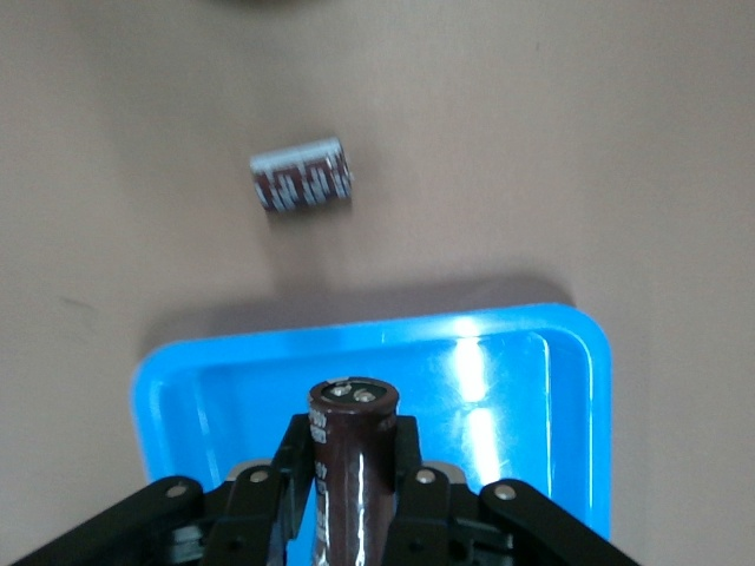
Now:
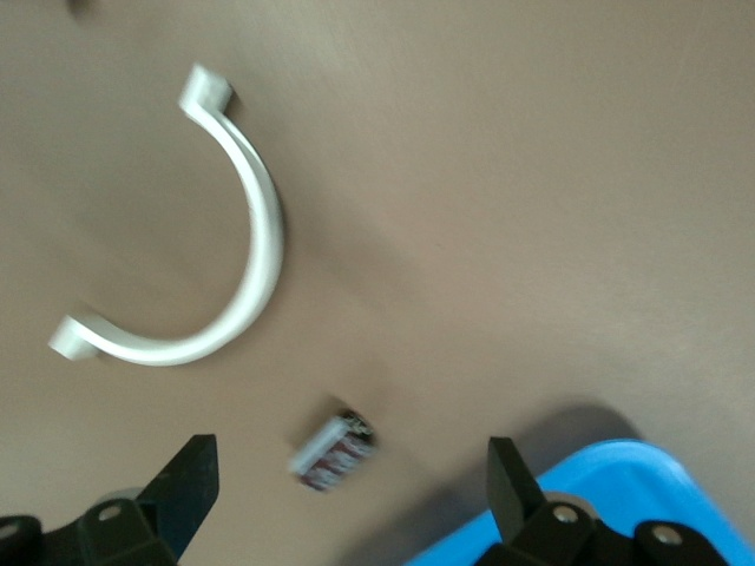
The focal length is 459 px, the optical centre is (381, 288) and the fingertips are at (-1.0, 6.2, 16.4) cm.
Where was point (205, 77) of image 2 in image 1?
out of view
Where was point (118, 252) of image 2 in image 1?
out of view
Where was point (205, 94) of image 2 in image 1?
out of view
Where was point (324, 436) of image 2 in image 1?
[313, 148]
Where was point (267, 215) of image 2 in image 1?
out of view
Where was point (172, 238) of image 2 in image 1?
out of view
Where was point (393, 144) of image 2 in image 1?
out of view
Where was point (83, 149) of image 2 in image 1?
out of view
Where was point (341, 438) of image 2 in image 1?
[330, 158]
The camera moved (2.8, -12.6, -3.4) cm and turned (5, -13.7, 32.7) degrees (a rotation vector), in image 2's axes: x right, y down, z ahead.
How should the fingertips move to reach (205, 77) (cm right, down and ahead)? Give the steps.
Same point in image 1: out of view, so can't triangulate
Depth ≈ 24.8 cm
Right of the camera = (x − centre x) × depth ÷ focal length = (205 − 381) × 24.8 ÷ 459 = -9.5 cm
Down from the camera = (y − centre y) × depth ÷ focal length = (77 − 288) × 24.8 ÷ 459 = -11.4 cm
From the fingertips = (right, down, depth) − fingertips = (-9.5, -11.4, 24.8) − (-1.0, 6.2, 16.4) = (-8.5, -17.6, 8.4) cm
Between the fingers? no
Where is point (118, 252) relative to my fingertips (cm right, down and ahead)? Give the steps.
Same point in image 1: out of view, so can't triangulate
Depth ≈ 29.7 cm
Right of the camera ≈ -17.2 cm
Down from the camera ≈ -2.3 cm
From the fingertips = (right, down, depth) − fingertips = (-17.2, -2.3, 29.7) − (-1.0, 6.2, 16.4) = (-16.2, -8.5, 13.3) cm
Between the fingers? no
